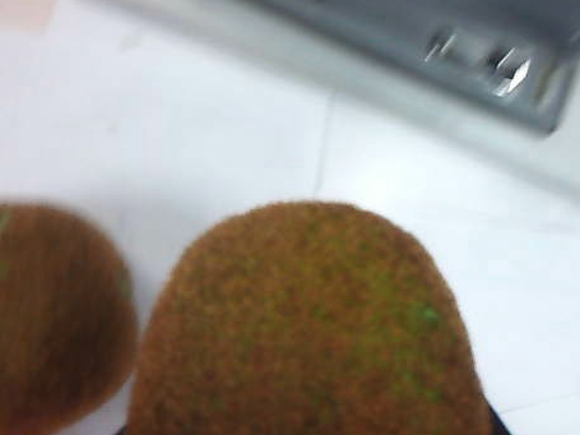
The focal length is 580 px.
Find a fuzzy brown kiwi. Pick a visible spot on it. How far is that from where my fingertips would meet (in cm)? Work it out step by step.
Where the fingertips would meet: pixel (319, 402), depth ~ 9.6 cm
Fuzzy brown kiwi: pixel (47, 305), depth ~ 12.3 cm
Ahead = object depth - fingertip depth = 12.3 - 9.6 = 2.7 cm
Right of the fingertips ~ -6.0 cm
Down from the fingertips ~ -1.0 cm
Distance = sqrt(ahead**2 + right**2 + down**2) = sqrt(2.7**2 + (-6.0)**2 + (-1.0)**2) = 6.7 cm
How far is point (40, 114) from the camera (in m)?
0.17
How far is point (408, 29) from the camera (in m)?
0.17
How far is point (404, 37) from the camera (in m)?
0.17
